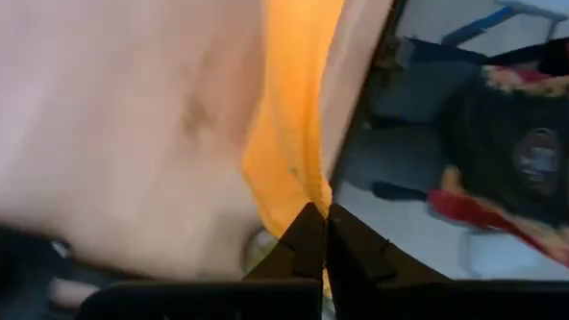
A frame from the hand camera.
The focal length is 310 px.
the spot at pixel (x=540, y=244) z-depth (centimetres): 61.3
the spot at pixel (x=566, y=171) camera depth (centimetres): 55.0
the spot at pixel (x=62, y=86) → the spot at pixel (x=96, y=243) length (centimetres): 18.8
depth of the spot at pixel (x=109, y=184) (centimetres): 37.8
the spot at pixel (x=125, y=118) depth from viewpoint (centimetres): 38.1
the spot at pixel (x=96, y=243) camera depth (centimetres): 37.7
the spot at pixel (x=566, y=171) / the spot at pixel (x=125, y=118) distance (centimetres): 73.0
